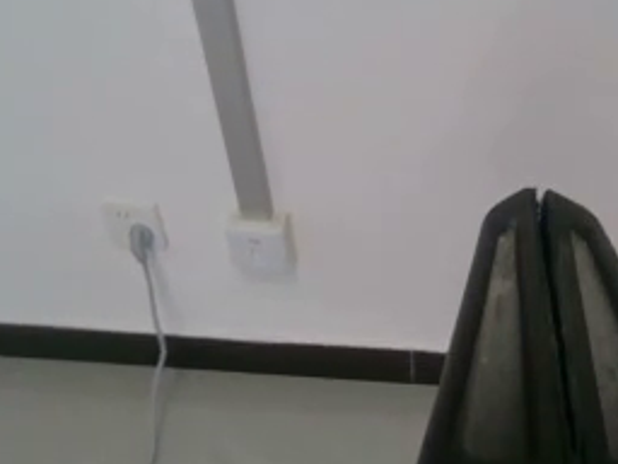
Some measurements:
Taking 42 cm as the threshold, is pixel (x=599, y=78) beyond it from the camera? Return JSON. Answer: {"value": true}
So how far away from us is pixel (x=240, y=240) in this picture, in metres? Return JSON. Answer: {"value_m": 1.035}
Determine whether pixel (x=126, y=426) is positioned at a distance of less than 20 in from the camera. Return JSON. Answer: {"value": false}
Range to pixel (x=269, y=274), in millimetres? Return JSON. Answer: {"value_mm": 1096}
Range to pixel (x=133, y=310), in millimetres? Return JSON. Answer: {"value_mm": 1211}
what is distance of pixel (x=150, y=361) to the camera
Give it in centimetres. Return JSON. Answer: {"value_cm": 126.6}
